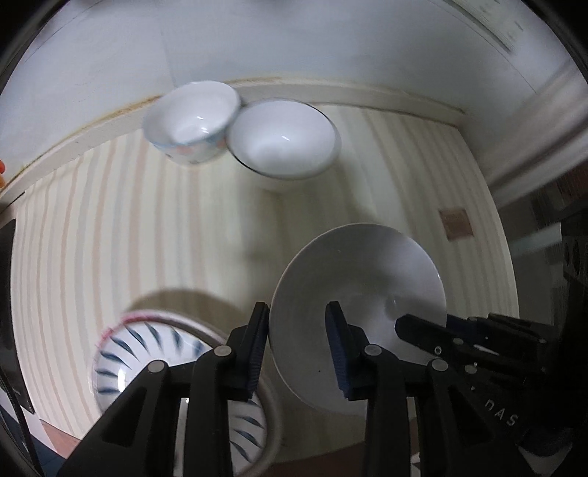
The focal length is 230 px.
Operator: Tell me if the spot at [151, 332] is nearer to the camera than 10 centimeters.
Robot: No
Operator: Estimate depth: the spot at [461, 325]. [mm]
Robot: Approx. 113 millimeters
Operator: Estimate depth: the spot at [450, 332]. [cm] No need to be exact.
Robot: Approx. 9 centimeters
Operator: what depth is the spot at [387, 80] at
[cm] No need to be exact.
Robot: Approx. 27 centimeters
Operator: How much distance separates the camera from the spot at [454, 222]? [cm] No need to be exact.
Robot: Approx. 30 centimeters
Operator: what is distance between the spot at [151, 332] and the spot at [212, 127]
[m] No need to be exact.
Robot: Approx. 0.27 meters
